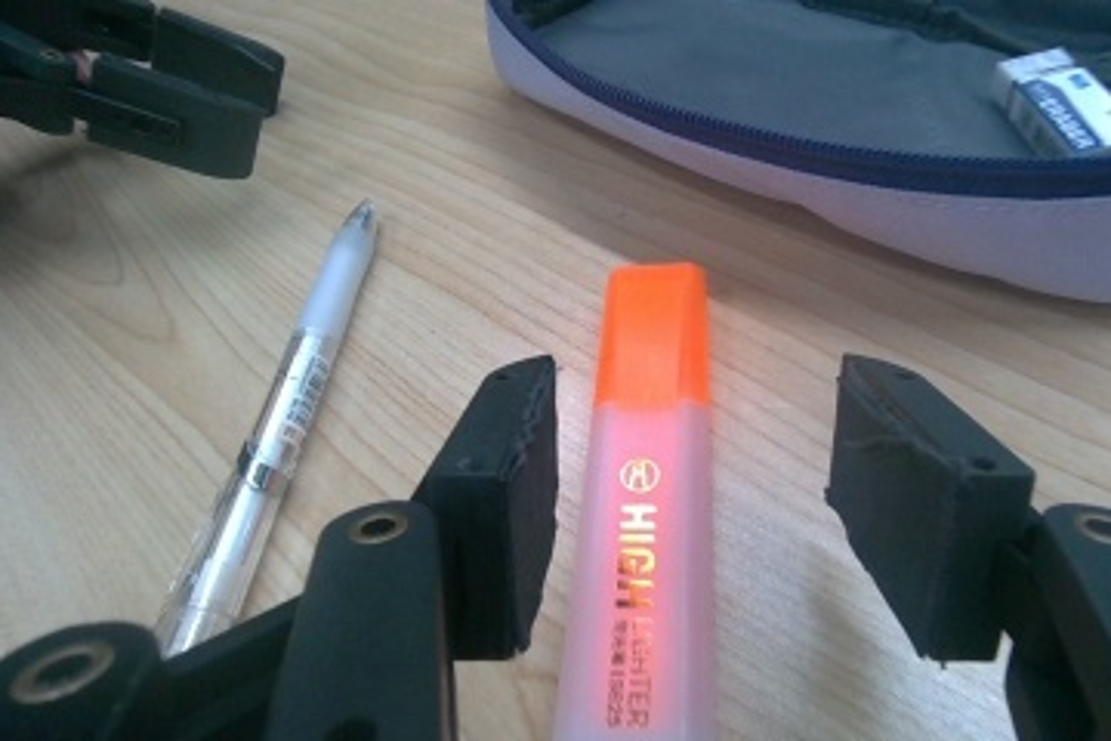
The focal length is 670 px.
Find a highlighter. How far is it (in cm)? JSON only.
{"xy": [634, 693], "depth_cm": 10.3}
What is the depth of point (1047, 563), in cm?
6.5
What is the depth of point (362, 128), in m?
0.240
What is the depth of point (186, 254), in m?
0.209
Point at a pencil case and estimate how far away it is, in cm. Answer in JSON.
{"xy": [813, 100], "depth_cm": 19.9}
